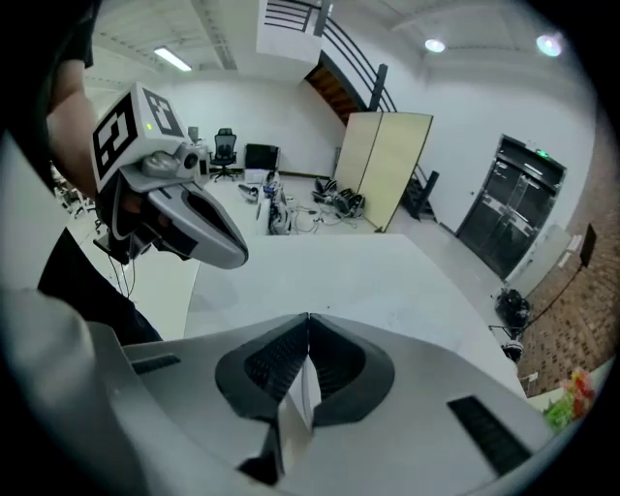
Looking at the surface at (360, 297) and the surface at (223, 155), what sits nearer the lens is the surface at (360, 297).
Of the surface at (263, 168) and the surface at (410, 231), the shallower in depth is the surface at (410, 231).
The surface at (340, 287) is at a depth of 0.26 metres.
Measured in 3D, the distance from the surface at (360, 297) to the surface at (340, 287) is 0.04 metres.
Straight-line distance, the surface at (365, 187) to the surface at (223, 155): 3.17 metres.
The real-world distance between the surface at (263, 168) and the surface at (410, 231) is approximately 3.70 metres.
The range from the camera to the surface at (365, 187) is 2.41 metres.
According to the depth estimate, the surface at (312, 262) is 0.30 metres from the camera.
